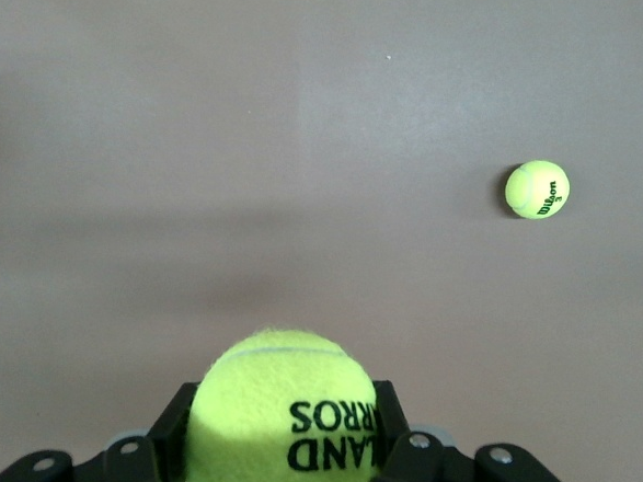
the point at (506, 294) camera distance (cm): 56
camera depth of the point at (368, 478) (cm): 12
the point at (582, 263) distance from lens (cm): 55
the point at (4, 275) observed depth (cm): 58
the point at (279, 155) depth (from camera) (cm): 54
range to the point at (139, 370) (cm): 60
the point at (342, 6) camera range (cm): 50
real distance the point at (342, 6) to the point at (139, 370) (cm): 55
